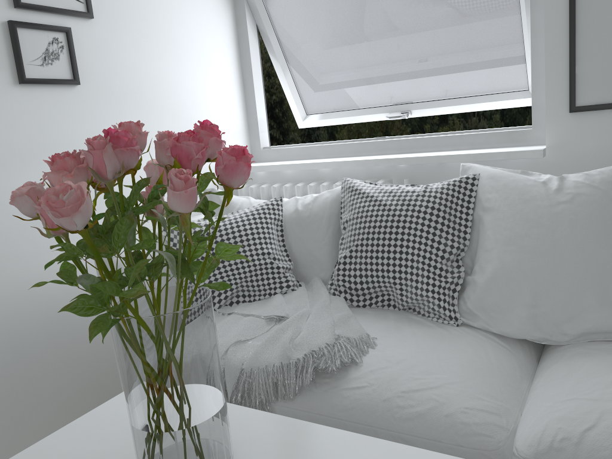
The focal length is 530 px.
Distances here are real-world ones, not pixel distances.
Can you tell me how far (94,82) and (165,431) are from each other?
4.96 ft

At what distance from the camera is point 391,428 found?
4.07 ft

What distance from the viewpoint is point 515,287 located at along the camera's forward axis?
4.91ft

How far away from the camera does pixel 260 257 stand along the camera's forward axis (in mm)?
1862

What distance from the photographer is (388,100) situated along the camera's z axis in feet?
8.89

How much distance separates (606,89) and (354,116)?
1292 mm

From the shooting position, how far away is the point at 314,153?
2.57 meters

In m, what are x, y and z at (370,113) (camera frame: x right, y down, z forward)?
(0.34, -0.61, 2.77)

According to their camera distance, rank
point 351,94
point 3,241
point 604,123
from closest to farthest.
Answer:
point 3,241 < point 604,123 < point 351,94

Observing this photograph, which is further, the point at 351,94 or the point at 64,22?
the point at 351,94

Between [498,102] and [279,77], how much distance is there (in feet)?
3.71

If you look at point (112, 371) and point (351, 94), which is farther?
point (351, 94)

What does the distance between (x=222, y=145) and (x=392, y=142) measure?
1.59 metres

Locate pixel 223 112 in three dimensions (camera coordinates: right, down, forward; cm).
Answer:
(-40, -57, 257)

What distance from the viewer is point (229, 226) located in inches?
74.0

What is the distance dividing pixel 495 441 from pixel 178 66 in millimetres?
1911

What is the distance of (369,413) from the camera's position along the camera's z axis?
4.21 feet

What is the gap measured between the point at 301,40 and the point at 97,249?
2.24 metres

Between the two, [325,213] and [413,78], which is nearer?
[325,213]

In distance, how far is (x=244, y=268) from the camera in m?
1.84

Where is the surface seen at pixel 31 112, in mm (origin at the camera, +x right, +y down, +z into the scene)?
(-902, -384, 1741)

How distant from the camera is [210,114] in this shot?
2489mm

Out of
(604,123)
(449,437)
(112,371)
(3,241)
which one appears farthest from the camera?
(112,371)
